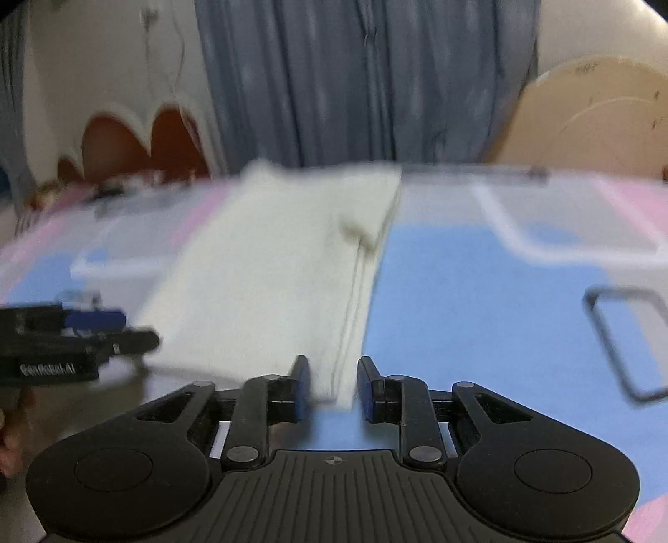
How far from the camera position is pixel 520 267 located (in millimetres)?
247

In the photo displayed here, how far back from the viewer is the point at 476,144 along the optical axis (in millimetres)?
975

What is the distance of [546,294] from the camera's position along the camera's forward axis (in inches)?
8.47

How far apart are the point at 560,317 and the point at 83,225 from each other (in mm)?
808

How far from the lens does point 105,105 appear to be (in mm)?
1209

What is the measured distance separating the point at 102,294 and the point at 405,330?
33.4cm

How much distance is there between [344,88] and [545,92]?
807 millimetres

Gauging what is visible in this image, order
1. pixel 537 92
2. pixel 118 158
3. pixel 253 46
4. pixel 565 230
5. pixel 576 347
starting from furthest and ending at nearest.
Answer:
pixel 118 158
pixel 253 46
pixel 537 92
pixel 565 230
pixel 576 347

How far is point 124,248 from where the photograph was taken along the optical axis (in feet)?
1.241

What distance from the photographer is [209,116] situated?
121.0 cm

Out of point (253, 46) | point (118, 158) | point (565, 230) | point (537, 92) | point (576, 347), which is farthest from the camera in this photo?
point (118, 158)

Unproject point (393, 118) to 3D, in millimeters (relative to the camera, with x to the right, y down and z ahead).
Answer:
(225, -640, 1036)

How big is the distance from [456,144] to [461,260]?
95.5 centimetres

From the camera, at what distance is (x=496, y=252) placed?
0.878 ft

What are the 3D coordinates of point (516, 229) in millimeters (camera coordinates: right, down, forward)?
(202, -65, 297)

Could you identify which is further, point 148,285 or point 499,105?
point 499,105

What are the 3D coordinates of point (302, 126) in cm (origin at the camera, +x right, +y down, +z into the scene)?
(-12.1, -64.1, 111.3)

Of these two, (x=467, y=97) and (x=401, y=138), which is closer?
(x=467, y=97)

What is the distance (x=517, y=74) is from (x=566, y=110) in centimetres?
29.6

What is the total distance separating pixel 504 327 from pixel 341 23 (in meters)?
1.223

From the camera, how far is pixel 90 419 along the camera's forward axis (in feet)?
0.524

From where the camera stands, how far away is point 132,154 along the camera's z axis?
1.349 m

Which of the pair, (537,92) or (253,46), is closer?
(537,92)
